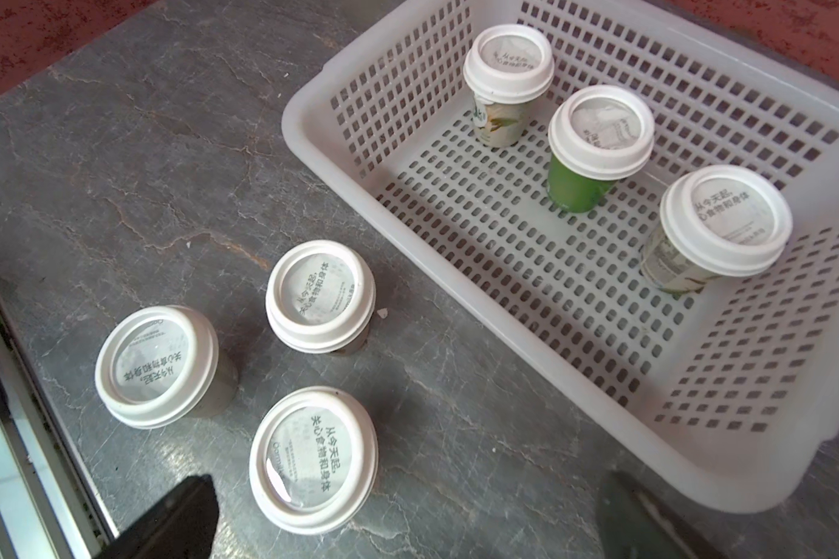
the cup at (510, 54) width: 6 cm
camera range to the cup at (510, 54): 34 cm
